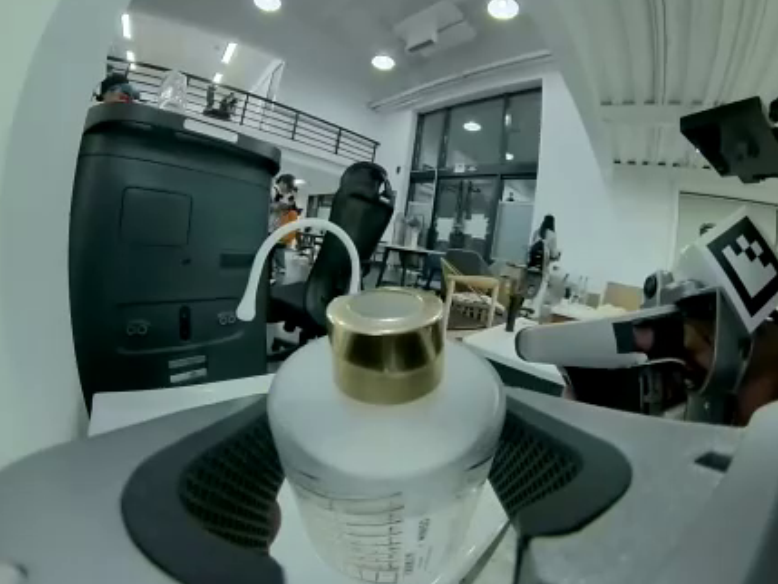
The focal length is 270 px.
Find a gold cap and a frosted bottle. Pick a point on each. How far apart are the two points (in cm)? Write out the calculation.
Gold cap: pixel (387, 341), depth ~ 5.4 cm
Frosted bottle: pixel (387, 477), depth ~ 5.2 cm
Offset in the image plane ~ 3.2 cm
Depth offset = 5.4 - 5.2 = 0.2 cm
Distance = sqrt(offset in the image plane**2 + depth offset**2) = sqrt(3.2**2 + 0.2**2) = 3.2 cm
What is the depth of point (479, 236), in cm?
535.2
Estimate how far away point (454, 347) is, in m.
0.08
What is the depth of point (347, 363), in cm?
5.8
